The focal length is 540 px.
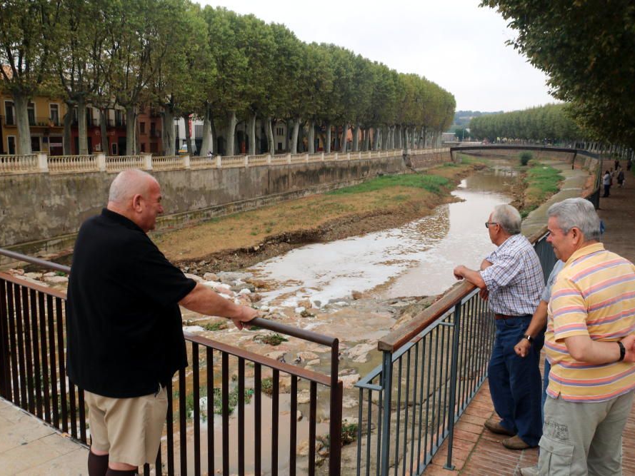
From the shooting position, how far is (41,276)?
774 inches

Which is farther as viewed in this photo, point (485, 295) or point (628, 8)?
point (628, 8)

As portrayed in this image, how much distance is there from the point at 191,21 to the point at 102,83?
22.4ft

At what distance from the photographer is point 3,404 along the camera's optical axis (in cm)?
480

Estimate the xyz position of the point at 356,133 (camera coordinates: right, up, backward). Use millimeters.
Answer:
(4220, 11447, -59645)

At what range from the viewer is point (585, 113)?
26748 mm

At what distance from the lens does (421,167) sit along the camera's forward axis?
2878 inches

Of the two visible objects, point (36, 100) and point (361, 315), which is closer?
point (361, 315)

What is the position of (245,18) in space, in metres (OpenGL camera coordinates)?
(-5.03, 15.34, -37.71)

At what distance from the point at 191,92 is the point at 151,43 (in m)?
3.66

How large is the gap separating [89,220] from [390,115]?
206ft

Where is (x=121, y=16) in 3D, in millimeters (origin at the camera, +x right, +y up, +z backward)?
(-9723, 10959, -26625)

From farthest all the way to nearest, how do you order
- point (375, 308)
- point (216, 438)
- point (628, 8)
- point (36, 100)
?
point (36, 100) > point (375, 308) > point (628, 8) > point (216, 438)

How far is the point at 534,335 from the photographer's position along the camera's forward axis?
391 centimetres

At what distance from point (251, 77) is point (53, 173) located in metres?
17.9

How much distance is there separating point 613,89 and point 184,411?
18237mm

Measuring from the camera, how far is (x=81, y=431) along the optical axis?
4.16 metres

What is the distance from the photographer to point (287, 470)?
691cm

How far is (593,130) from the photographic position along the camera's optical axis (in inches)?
1327

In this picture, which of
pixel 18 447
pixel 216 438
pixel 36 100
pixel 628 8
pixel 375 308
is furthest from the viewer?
pixel 36 100

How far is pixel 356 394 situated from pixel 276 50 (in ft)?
112

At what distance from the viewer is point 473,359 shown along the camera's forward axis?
5428 mm
